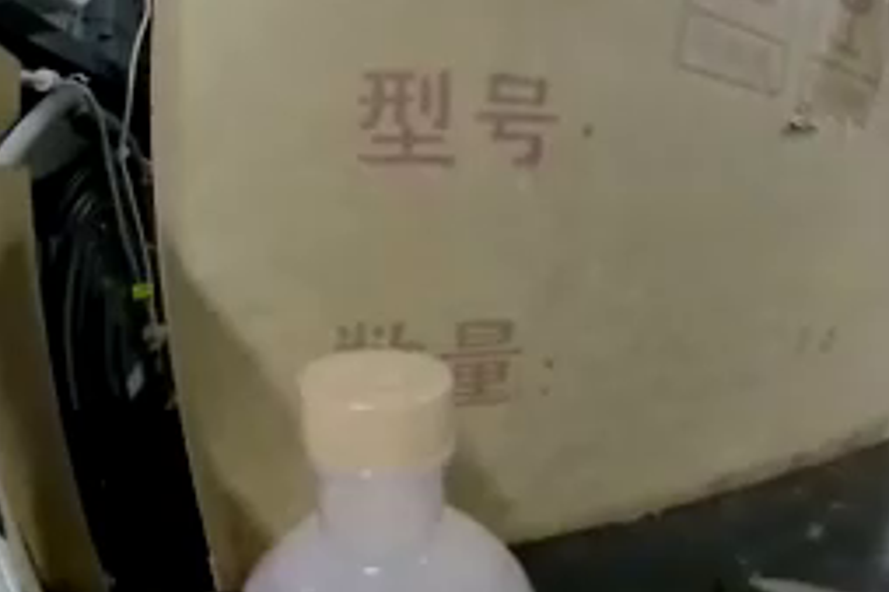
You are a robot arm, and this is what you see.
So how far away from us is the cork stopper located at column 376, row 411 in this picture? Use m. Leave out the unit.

0.093

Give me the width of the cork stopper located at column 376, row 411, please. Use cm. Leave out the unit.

2.8

